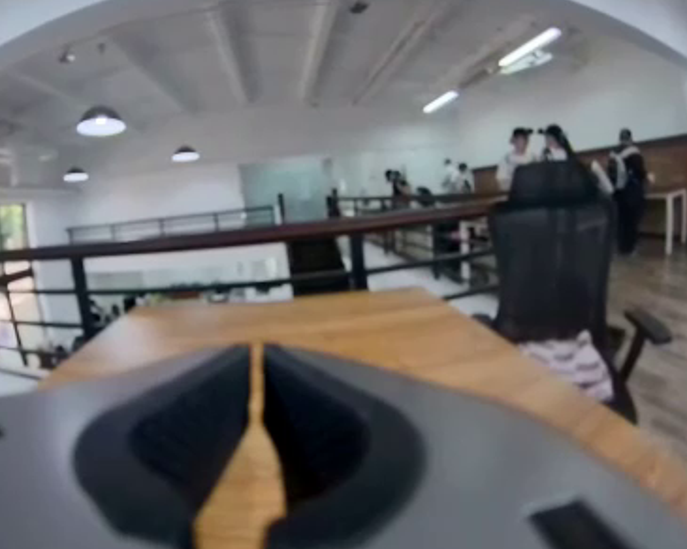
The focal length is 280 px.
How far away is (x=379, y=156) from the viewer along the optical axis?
20.664ft

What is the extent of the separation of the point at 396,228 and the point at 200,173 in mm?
5810

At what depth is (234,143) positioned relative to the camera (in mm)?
5519

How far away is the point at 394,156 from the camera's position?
635.3 centimetres

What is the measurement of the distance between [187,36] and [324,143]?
3.738m

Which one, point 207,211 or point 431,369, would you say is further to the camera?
point 207,211

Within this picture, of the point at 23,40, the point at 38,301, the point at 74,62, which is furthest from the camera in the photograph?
the point at 38,301

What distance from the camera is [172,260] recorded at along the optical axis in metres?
5.502

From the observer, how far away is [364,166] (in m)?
6.291

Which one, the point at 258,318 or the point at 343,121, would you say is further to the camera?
the point at 343,121

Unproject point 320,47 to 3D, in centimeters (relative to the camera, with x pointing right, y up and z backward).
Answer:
(-15.2, 364.4, -373.8)

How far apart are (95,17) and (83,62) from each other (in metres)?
3.554

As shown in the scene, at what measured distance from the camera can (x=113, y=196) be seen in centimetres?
495.7

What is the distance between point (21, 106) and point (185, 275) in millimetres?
4957

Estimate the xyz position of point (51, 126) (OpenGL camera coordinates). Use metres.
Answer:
(-6.120, 2.947, -3.376)

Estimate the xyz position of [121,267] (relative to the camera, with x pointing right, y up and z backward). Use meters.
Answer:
(-4.940, -0.075, -5.173)

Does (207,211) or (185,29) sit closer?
(185,29)

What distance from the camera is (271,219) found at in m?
6.332

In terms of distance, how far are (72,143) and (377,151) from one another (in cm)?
745.6

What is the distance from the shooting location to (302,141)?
19.263 ft

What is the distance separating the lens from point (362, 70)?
189.66 inches

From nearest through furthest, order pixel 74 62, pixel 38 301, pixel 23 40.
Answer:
pixel 23 40 < pixel 74 62 < pixel 38 301

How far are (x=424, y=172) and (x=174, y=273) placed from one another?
6225 millimetres
